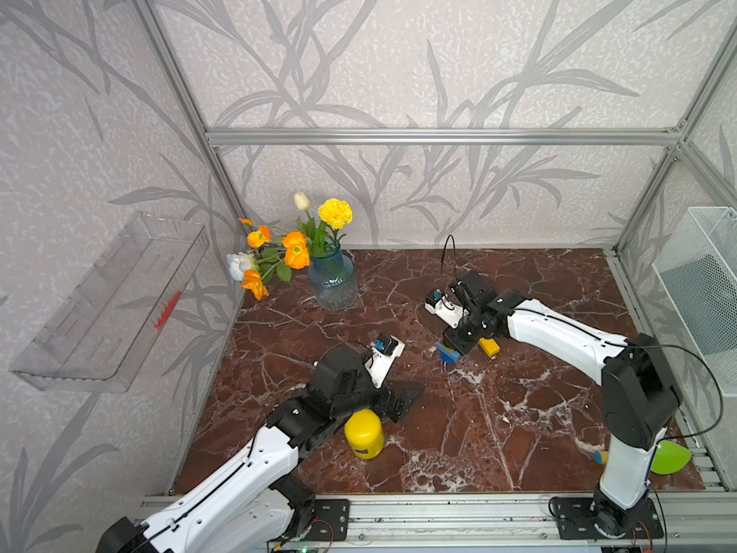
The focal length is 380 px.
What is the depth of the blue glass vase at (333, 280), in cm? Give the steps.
Real size ≈ 11.1 cm
Edge pixels: (312, 286), (354, 274)
Apparent size = √((354 − 312)² + (286 − 274)²) = 44 px
Depth = focal length × real size / apparent size = 380 × 11.1 / 44 = 95.9 cm
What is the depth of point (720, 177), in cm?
85.9
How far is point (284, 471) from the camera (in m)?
0.54
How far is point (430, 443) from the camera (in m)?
0.85
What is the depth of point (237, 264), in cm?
81.1
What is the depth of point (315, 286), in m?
1.02
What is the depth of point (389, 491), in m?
0.79
